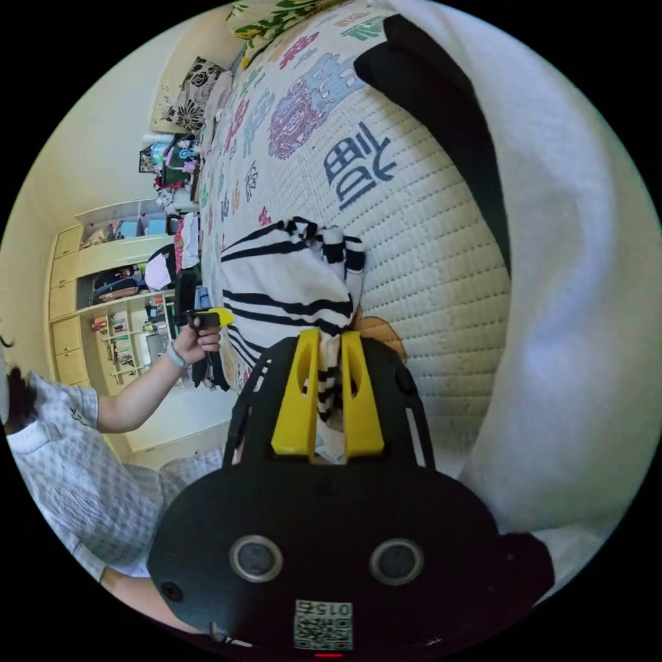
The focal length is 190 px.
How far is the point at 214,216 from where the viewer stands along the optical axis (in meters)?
0.49

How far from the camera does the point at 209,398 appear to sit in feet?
8.26

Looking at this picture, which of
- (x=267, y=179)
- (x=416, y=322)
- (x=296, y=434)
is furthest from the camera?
(x=267, y=179)

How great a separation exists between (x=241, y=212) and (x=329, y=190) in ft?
0.78

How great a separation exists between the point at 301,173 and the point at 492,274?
0.605 feet

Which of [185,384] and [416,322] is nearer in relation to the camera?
[416,322]

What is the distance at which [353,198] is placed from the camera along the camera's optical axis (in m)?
0.12

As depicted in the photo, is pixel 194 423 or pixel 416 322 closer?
pixel 416 322

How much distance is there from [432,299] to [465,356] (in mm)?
35

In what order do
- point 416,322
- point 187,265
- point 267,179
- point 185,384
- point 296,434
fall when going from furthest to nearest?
point 185,384 > point 187,265 > point 267,179 > point 416,322 > point 296,434

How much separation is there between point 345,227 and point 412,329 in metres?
0.09

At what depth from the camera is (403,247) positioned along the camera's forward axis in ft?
0.34

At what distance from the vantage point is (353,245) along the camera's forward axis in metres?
0.12

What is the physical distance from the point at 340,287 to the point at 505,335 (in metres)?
0.10

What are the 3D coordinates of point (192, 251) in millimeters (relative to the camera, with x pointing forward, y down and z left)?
(1163, -636, 1061)

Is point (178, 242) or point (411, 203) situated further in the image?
point (178, 242)

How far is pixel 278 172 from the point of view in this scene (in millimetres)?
173

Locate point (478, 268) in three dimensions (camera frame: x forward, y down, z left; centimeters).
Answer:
(7.6, -3.3, -7.1)

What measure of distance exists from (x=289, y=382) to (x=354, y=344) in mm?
41

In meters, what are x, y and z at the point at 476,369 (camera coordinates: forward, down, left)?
(0.084, 0.018, -0.076)

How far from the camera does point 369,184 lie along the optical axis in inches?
4.14

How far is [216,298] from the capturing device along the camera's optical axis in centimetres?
60.5

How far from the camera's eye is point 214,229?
0.49 meters
